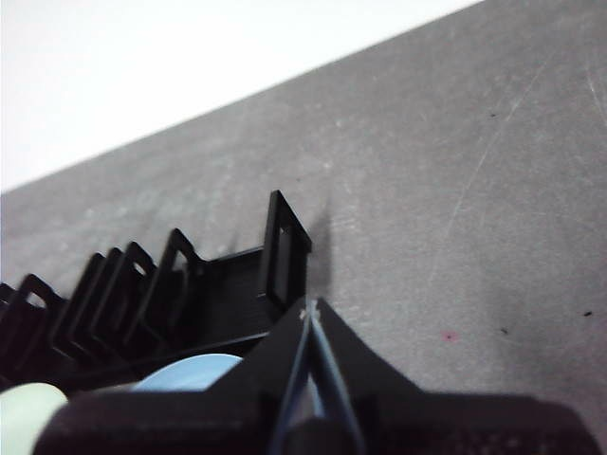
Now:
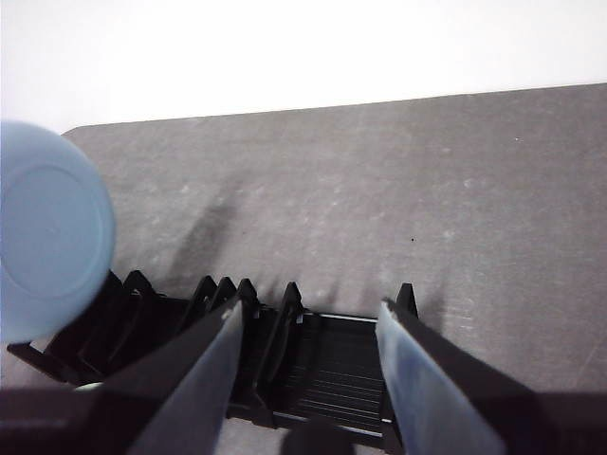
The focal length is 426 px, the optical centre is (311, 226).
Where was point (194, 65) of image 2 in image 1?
[80, 102]
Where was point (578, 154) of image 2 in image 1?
[425, 72]
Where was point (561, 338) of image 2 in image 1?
[429, 206]
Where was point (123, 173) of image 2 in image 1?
[30, 220]
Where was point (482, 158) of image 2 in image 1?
[348, 101]
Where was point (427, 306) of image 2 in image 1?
[315, 223]
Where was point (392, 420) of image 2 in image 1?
[267, 292]
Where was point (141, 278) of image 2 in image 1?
[35, 280]
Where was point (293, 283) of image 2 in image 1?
[177, 231]
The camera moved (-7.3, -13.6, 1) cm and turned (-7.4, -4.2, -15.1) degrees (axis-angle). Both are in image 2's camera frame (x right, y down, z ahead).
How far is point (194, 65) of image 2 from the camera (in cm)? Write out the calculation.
Match in image 1: (80, 102)
Lens distortion: small
With the camera's turn undone = (80, 102) rotated by (7.4, 4.2, 15.1) degrees = (155, -9)
Disparity in y = -9 - 65 = -74 px
Pixels from centre = -9 - 226 = -235 px
Depth = (focal length · move down - pixels from centre · move ahead) / disparity = (426 · (-13.6) - (-235) · 1) / (-74) = (-5793.6 - (-235)) / (-74) = -5558.6 / (-74) = 75.1 cm
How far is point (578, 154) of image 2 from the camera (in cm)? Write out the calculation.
Match in image 1: (425, 72)
Lens distortion: small
With the camera's turn undone = (425, 72) rotated by (7.4, 4.2, 15.1) degrees = (513, 45)
Disparity in y = 45 - 154 = -109 px
Pixels from centre = 45 - 226 = -181 px
Depth = (focal length · move down - pixels from centre · move ahead) / disparity = (426 · (-13.6) - (-181) · 1) / (-109) = (-5793.6 - (-181)) / (-109) = -5612.6 / (-109) = 51.5 cm
